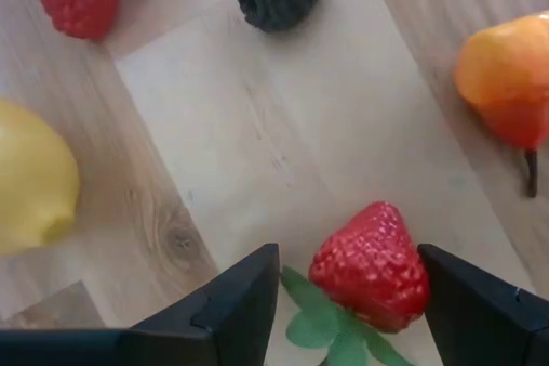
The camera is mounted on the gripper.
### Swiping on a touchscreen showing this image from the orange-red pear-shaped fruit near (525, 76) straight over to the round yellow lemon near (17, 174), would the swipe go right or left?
left

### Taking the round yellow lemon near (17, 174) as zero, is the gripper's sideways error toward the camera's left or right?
right

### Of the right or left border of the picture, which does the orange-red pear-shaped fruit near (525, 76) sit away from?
left

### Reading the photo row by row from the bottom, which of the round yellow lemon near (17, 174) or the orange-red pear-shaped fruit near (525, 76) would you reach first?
the round yellow lemon

